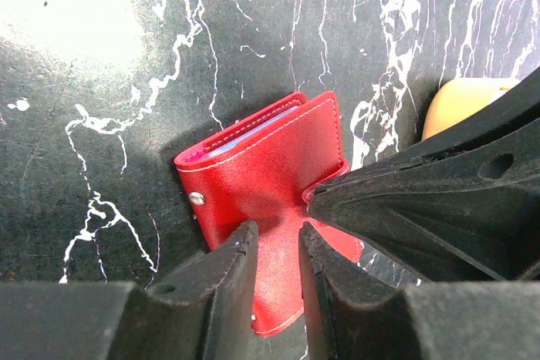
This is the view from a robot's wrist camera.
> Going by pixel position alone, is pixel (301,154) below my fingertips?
no
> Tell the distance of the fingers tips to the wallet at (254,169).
2.9 cm
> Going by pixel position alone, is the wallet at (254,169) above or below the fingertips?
above
